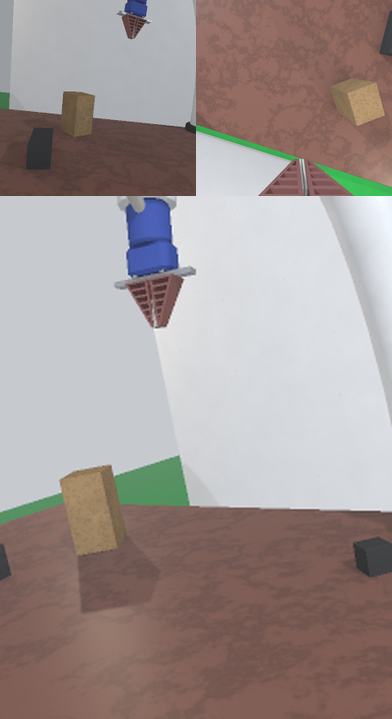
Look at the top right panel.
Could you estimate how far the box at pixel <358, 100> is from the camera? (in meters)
Approx. 0.292m.
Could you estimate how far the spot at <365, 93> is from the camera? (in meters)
Approx. 0.291m.
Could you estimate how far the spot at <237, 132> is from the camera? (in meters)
Approx. 0.379m.
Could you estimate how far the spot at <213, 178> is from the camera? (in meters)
Approx. 0.709m.
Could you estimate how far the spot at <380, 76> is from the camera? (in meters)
Approx. 0.390m.
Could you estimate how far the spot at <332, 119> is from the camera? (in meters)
Approx. 0.396m.
